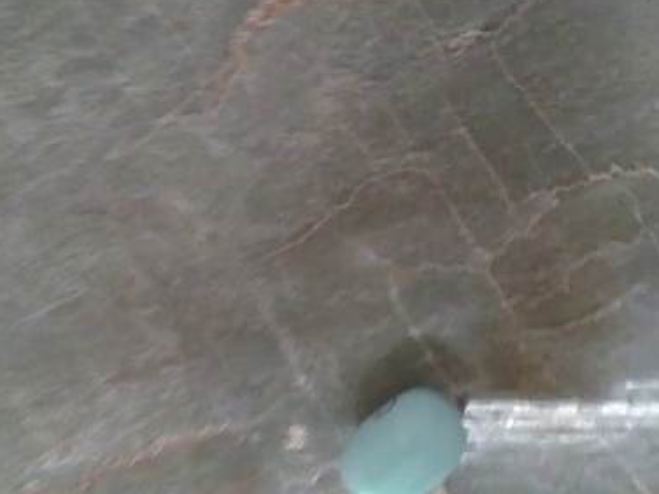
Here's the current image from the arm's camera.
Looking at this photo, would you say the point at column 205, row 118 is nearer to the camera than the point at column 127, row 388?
Yes
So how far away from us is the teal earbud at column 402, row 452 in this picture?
4.0 inches
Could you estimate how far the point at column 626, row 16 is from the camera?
3.3 inches
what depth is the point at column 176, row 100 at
4.0 inches
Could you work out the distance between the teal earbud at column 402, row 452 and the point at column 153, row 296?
1.9 inches
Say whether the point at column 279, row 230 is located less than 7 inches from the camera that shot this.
Yes
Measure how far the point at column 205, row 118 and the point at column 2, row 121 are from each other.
1.4 inches
